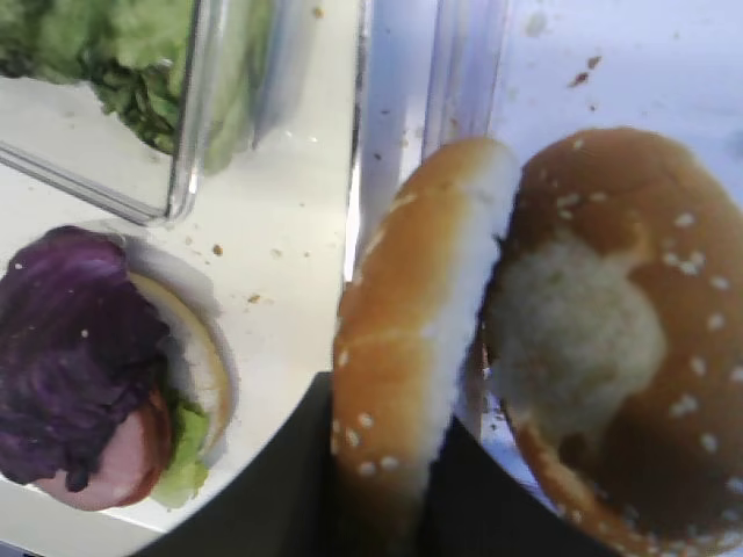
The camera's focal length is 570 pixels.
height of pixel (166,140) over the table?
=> 0.7 inches
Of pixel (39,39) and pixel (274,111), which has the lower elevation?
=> Pixel (274,111)
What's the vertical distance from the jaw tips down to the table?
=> 2.9 inches
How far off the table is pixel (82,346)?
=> 1.5 inches
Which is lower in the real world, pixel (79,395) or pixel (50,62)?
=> Pixel (50,62)
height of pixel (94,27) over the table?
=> 0.8 inches
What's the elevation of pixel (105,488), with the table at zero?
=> 1.6 inches
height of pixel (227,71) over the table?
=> 0.9 inches
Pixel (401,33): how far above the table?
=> 0.0 inches
